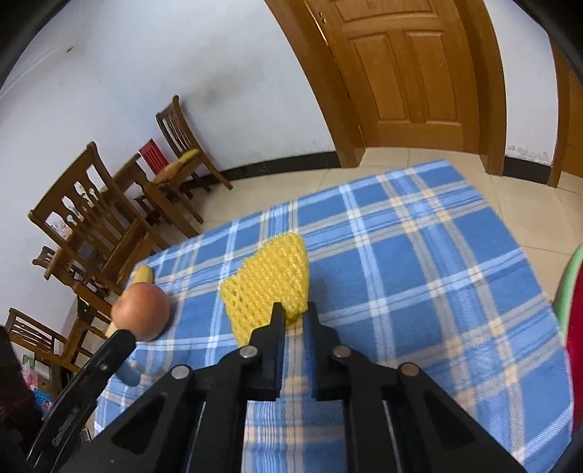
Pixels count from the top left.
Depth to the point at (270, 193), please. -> Looks like 145.1cm.
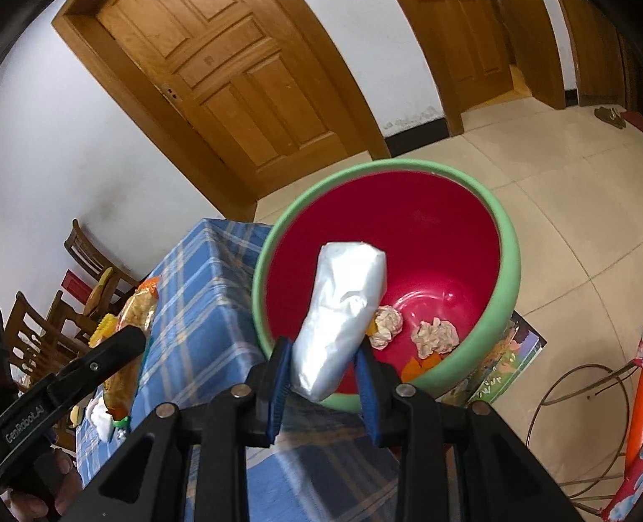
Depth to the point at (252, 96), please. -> Looks like 113.7cm.
